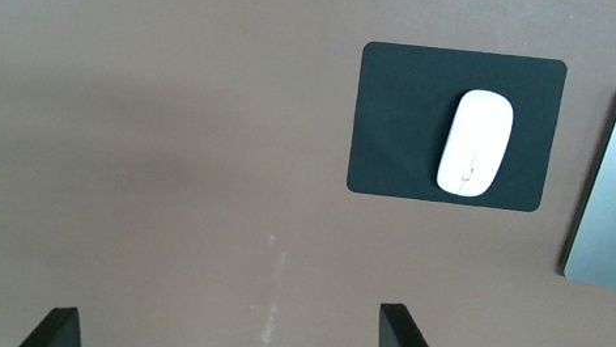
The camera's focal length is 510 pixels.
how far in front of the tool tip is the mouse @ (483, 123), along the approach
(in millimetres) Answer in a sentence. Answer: Depth-wise, along the approach, the mouse @ (483, 123) lies in front of the fingers by 346 millimetres.
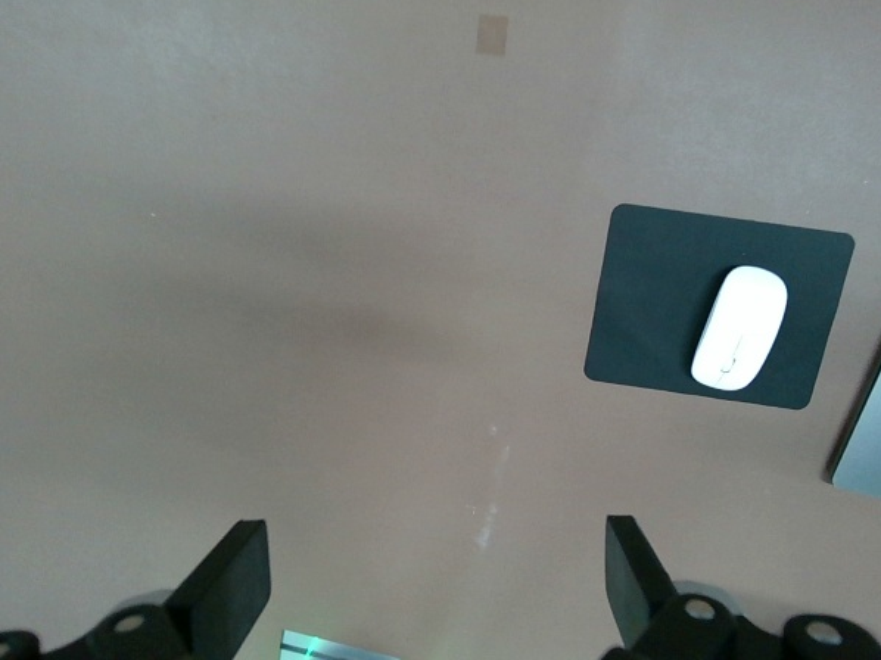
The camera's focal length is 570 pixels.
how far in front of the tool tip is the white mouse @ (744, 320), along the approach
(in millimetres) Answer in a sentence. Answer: Depth-wise, along the approach, the white mouse @ (744, 320) lies in front of the fingers by 322 millimetres.
